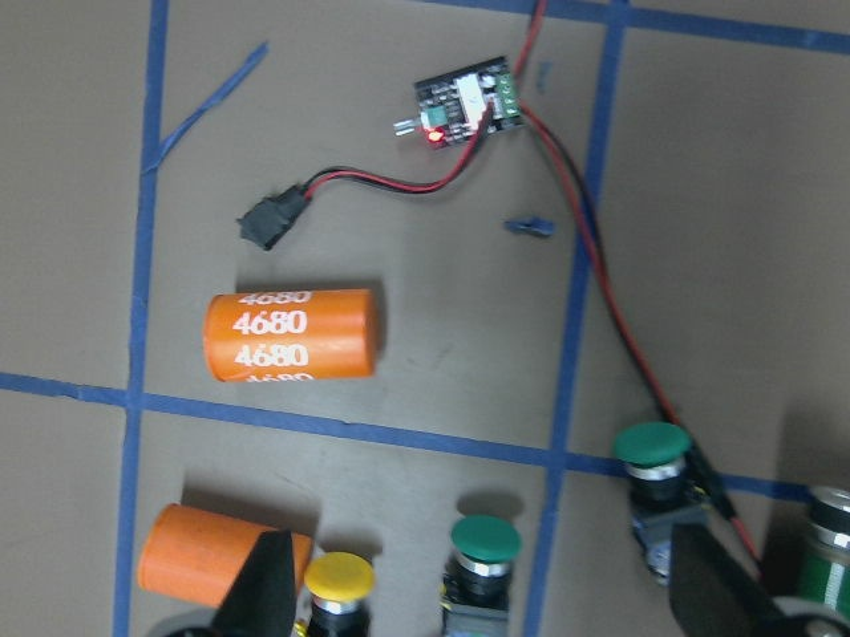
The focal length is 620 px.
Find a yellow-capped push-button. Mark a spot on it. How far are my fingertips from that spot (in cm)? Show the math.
Where the fingertips would meet: at (476, 541), depth ≈ 16.0 cm
Yellow-capped push-button: at (340, 577), depth ≈ 33.4 cm
Forward = object depth − fingertip depth = 33.4 − 16.0 = 17.4 cm
Right of the fingertips ≈ -6.0 cm
Down from the fingertips ≈ 8.2 cm
Straight-line distance = √(forward² + right² + down²) = √(17.4² + (-6.0)² + 8.2²) = 20.1 cm
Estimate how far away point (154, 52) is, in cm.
32.6
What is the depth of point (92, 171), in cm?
33.5
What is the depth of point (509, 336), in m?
0.339
